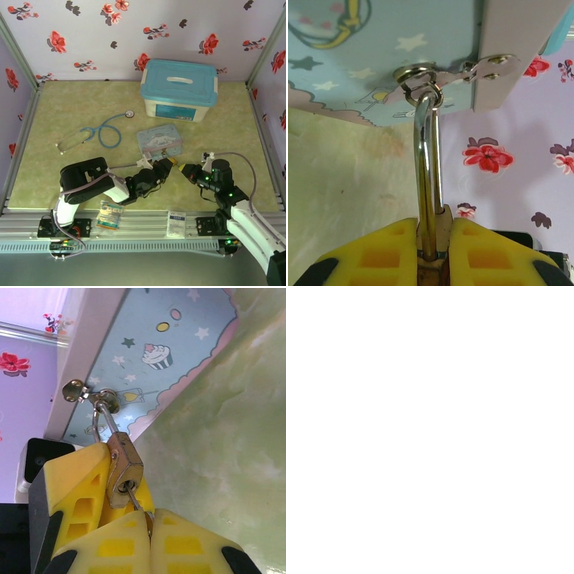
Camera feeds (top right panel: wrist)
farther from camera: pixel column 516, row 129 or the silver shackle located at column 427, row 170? Pixel column 516, row 129 is deeper.
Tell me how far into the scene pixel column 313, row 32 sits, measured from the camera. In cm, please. It's about 4.9 centimetres away.
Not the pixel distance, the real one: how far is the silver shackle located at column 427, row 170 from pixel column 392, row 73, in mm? Around 31 millimetres.
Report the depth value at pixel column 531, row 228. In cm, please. The depth is 55.3 centimetres.
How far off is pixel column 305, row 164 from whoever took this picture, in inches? About 5.7 inches from the camera.
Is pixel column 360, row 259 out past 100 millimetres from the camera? no
